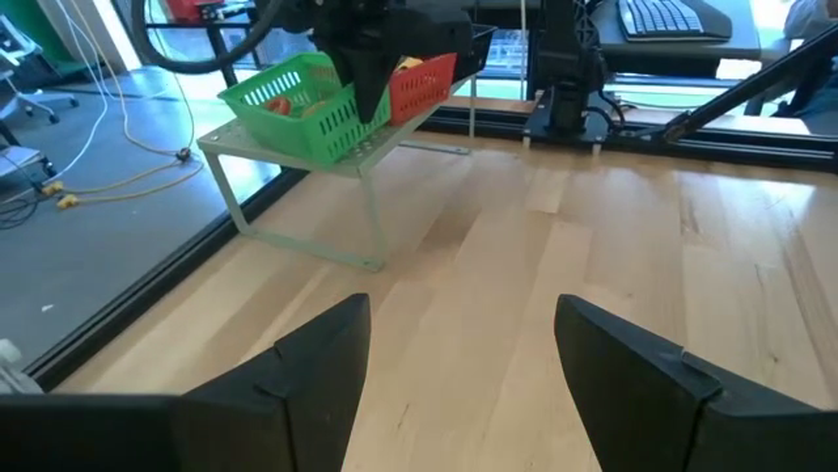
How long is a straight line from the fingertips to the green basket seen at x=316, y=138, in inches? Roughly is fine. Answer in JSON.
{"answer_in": 12}
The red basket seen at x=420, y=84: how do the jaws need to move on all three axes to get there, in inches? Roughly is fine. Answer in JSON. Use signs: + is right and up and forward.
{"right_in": -1, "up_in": 2, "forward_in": 15}
